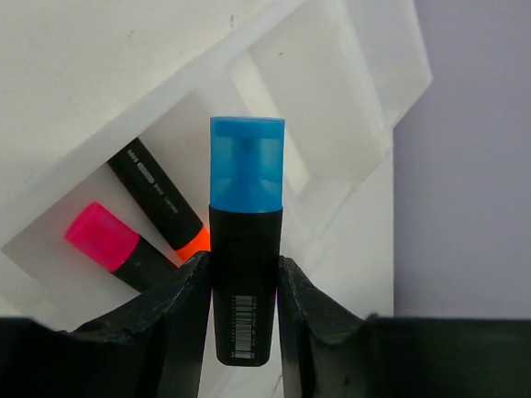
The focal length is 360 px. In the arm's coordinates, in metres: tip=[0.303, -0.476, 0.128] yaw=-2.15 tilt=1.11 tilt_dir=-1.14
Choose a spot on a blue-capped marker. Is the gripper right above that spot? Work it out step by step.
Blue-capped marker: at (246, 144)
Spot straight below the gripper: (243, 263)
Offset right in the picture ≈ -0.019 m
Offset up in the picture ≈ 0.044 m
Picture right, in the arm's axes = (cos(yaw), sin(yaw)) = (cos(-2.15), sin(-2.15)) = (-0.547, -0.837)
Picture up, in the arm's axes = (-sin(yaw), cos(yaw)) = (0.837, -0.547)
Move = offset right * picture right + offset up * picture up = -0.019 * (-0.547, -0.837) + 0.044 * (0.837, -0.547) = (0.047, -0.008) m
Target = tip + move = (0.303, -0.476) + (0.047, -0.008) = (0.350, -0.484) m
Distance to move = sqrt(0.047^2 + (-0.008)^2) = 0.048 m
Lined up (within 0.02 m)? 0.048 >= 0.02, so no
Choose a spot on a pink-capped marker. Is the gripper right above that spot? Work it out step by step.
Pink-capped marker: at (95, 233)
Spot straight below the gripper: (243, 263)
Offset right in the picture ≈ -0.023 m
Offset up in the picture ≈ 0.010 m
Picture right, in the arm's axes = (cos(yaw), sin(yaw)) = (cos(-2.15), sin(-2.15)) = (-0.547, -0.837)
Picture up, in the arm's axes = (-sin(yaw), cos(yaw)) = (0.837, -0.547)
Move = offset right * picture right + offset up * picture up = -0.023 * (-0.547, -0.837) + 0.010 * (0.837, -0.547) = (0.021, 0.014) m
Target = tip + move = (0.303, -0.476) + (0.021, 0.014) = (0.324, -0.462) m
Distance to move = sqrt(0.021^2 + 0.014^2) = 0.025 m
Lined up (within 0.02 m)? 0.025 >= 0.02, so no
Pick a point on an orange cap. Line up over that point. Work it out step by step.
Orange cap: at (201, 242)
Spot straight below the gripper: (243, 263)
Offset right in the picture ≈ 0.044 m, ignoring height (the point only appears left of the landing spot because of the viewpoint)
Offset up in the picture ≈ 0.002 m
Picture right, in the arm's axes = (cos(yaw), sin(yaw)) = (cos(-2.15), sin(-2.15)) = (-0.547, -0.837)
Picture up, in the arm's axes = (-sin(yaw), cos(yaw)) = (0.837, -0.547)
Move = offset right * picture right + offset up * picture up = 0.044 * (-0.547, -0.837) + 0.002 * (0.837, -0.547) = (-0.022, -0.038) m
Target = tip + move = (0.303, -0.476) + (-0.022, -0.038) = (0.281, -0.514) m
Distance to move = sqrt((-0.022)^2 + (-0.038)^2) = 0.044 m
Lined up before moving (within 0.02 m)? 0.044 >= 0.02, so no
